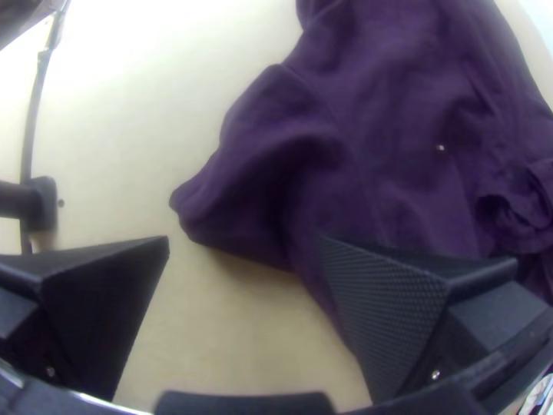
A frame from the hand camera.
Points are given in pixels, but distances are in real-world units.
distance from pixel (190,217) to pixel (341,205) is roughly 7 centimetres
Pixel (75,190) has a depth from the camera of 16 centimetres.
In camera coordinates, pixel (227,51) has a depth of 17 centimetres.
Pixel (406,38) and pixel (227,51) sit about 14 centimetres from each other.
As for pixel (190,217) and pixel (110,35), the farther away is pixel (110,35).
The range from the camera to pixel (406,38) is 16 centimetres.
